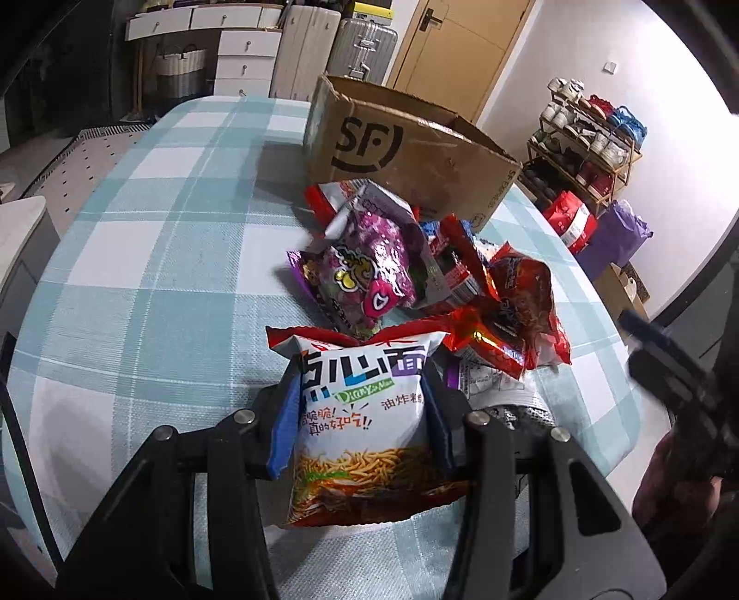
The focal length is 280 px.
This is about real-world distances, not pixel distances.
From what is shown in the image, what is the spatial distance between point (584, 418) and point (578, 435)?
0.029 metres

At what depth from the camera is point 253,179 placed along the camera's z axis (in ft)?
1.019

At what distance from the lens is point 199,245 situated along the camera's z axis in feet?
0.748

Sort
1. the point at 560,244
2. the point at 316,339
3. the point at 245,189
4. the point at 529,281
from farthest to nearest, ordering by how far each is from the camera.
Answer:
1. the point at 560,244
2. the point at 245,189
3. the point at 529,281
4. the point at 316,339

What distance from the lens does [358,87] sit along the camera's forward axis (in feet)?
1.127

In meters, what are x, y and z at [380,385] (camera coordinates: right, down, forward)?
(0.007, 0.032, 0.097)

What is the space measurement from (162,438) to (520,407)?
0.183 m

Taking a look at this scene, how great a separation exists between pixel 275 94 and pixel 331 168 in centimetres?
193.0

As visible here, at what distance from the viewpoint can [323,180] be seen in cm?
27.4

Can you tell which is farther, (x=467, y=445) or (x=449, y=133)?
(x=449, y=133)

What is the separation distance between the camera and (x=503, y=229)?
43.0 cm

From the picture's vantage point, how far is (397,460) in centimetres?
8.0

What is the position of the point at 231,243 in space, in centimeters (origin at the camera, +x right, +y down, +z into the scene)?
(-11.9, -4.6, 24.0)

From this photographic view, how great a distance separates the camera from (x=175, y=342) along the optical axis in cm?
16.9

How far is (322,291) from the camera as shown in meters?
0.213

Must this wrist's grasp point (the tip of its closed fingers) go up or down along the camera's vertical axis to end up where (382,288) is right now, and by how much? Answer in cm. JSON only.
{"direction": "up", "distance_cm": 3.8}

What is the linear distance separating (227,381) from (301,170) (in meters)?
0.291

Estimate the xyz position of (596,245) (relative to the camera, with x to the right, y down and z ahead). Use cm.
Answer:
(148.2, -30.8, 133.8)

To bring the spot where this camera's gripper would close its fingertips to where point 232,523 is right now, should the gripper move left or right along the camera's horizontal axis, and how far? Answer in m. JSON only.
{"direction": "left", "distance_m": 0.026}

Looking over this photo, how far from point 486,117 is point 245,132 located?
126.14 inches

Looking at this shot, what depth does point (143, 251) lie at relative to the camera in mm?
203

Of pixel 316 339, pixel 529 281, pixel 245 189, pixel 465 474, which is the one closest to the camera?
pixel 465 474

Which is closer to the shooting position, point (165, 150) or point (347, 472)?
point (347, 472)

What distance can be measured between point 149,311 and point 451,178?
0.321 metres

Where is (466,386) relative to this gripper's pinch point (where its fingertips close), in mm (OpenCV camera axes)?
(80, 35, 69)

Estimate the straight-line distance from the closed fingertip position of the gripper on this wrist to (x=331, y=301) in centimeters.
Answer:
8.4
